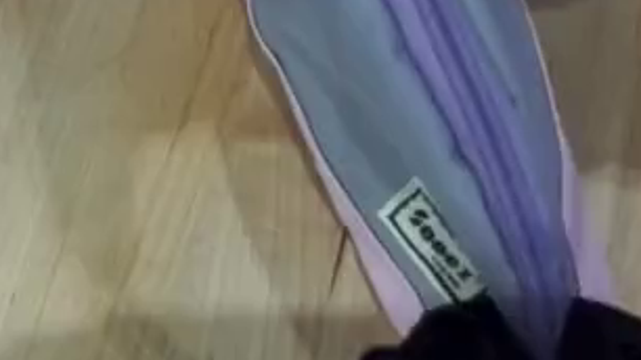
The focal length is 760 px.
Input: For point x=156, y=212 and point x=545, y=312, whose distance to the camera is larger?
1: point x=156, y=212
2: point x=545, y=312
Output: 1: point x=156, y=212
Input: Which lies at the greater depth: point x=130, y=103 or point x=474, y=204?
1: point x=474, y=204
2: point x=130, y=103
Output: 2: point x=130, y=103
Input: How far are point x=130, y=103 and point x=474, y=204 from each other?
1: 0.146m
2: 0.302m
3: 0.071m
Output: 1: 0.146m
Input: If you measured straight from point x=545, y=312 to point x=95, y=70 with a ruler, what would you get?
1: 0.186m
2: 0.319m
3: 0.109m
Output: 1: 0.186m
Input: Estimate depth: point x=91, y=315.
1: 0.534m
2: 0.252m
Output: 2: 0.252m
